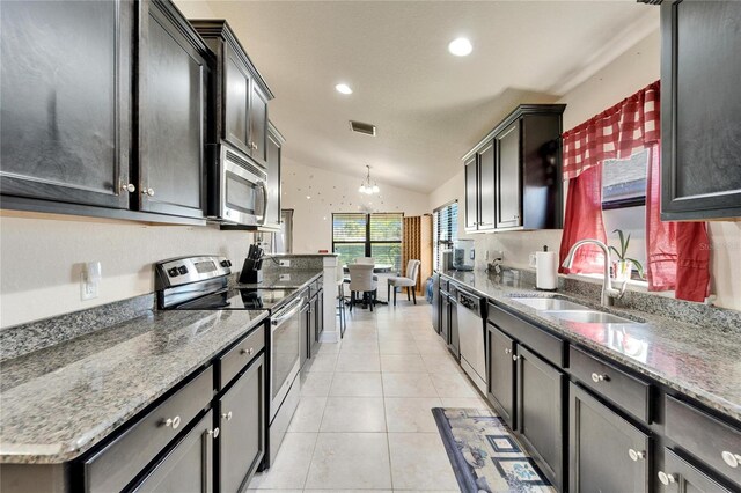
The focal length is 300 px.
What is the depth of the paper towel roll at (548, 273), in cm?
234.0
